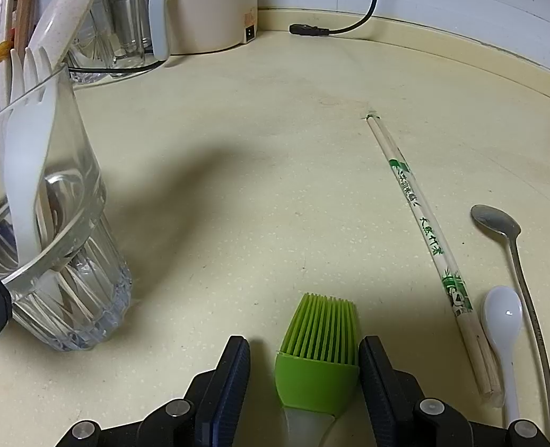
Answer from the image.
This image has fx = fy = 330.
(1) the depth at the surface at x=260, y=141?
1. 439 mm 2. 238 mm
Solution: 2
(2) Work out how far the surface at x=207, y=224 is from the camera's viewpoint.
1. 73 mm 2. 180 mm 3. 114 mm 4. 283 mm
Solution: 2
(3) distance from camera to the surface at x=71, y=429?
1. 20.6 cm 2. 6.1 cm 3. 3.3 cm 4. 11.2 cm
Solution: 2
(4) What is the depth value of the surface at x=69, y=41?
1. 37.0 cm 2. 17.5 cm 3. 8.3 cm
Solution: 3
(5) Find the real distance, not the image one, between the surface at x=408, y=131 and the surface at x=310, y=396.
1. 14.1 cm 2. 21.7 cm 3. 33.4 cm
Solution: 2
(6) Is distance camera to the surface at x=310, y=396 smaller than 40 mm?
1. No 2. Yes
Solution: 1
